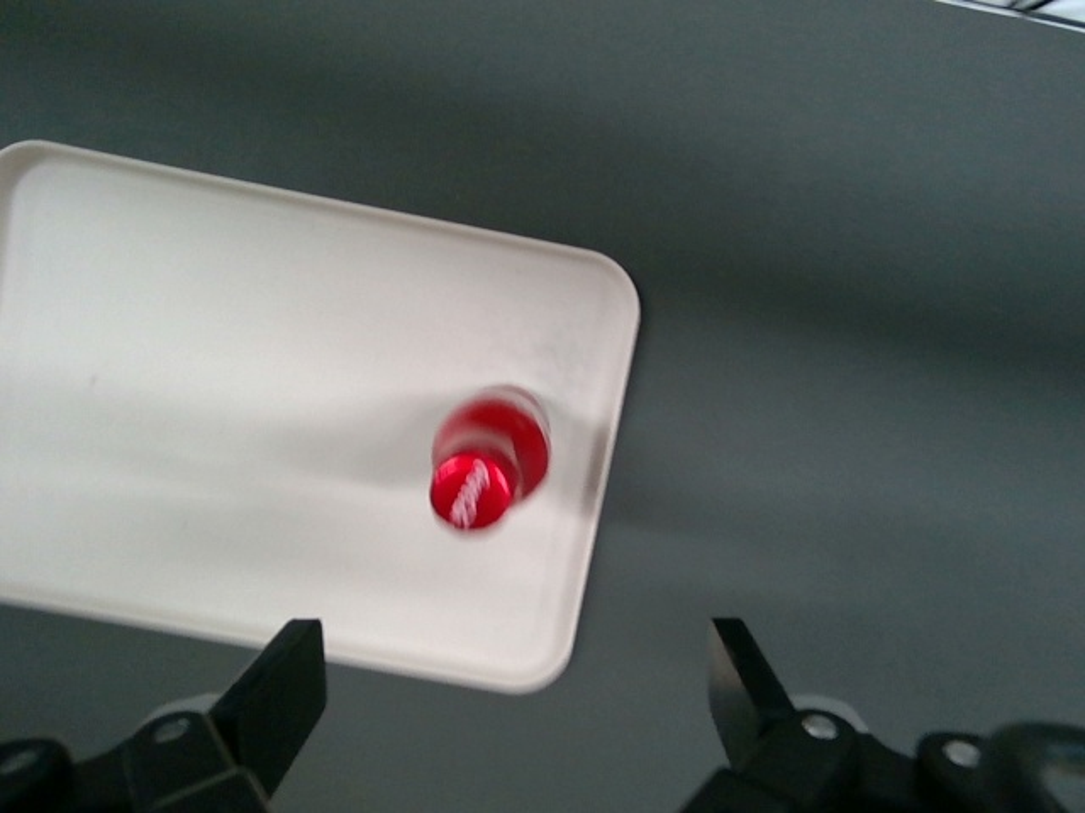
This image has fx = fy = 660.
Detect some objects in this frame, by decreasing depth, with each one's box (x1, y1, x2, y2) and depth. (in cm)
1. white tray: [0, 142, 639, 693]; 38.4 cm
2. red bottle: [431, 386, 549, 530]; 21.7 cm

